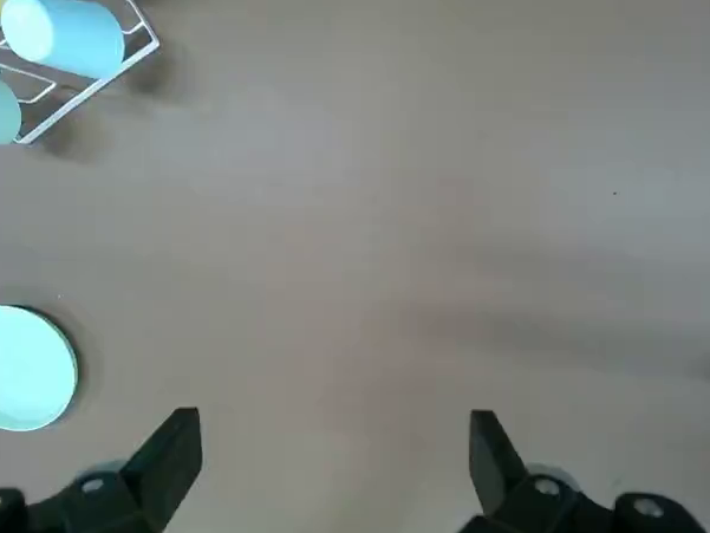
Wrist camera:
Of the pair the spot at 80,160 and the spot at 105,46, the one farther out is the spot at 80,160.
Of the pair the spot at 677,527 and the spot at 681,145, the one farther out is the spot at 681,145.
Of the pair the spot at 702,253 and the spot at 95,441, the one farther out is the spot at 95,441.
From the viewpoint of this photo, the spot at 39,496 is 695 mm away.
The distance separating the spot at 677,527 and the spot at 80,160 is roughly 701 mm.
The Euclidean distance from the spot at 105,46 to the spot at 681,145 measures 671 mm.
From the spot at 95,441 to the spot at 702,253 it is 874 mm.
